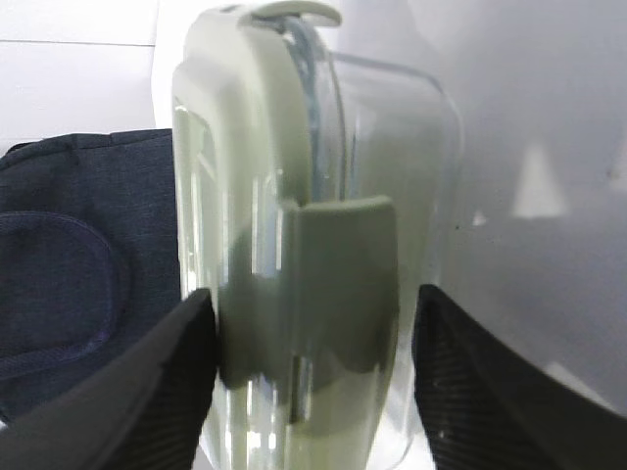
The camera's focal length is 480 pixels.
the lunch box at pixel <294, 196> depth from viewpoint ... 3.1 inches
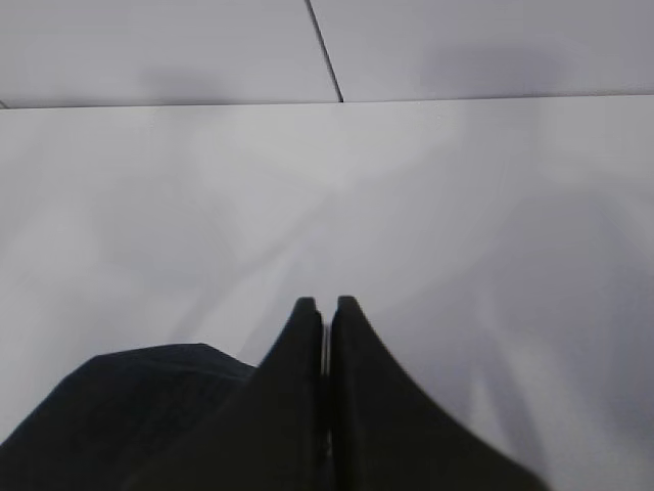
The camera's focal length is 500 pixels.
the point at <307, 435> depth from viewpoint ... 2.6 inches
